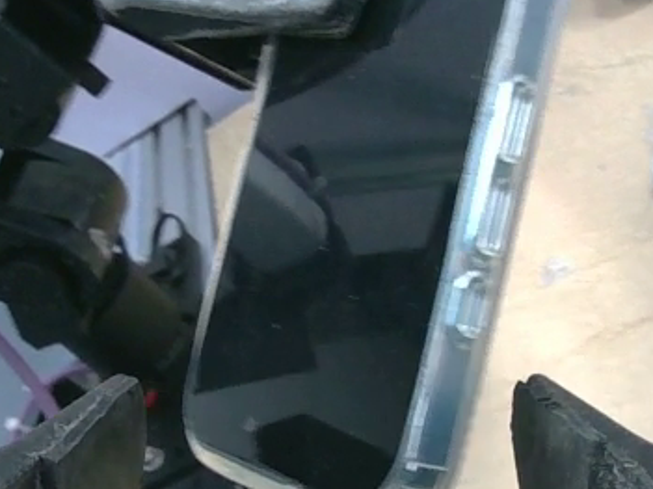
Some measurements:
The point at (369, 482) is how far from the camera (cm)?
The depth is 11.5 cm.
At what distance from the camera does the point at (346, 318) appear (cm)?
It's 13.0 cm away.
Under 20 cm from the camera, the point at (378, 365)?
Yes.
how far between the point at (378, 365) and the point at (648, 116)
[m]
I'd say 0.346 m.
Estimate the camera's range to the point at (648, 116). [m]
I'd say 0.418 m.
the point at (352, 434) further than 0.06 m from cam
Yes.
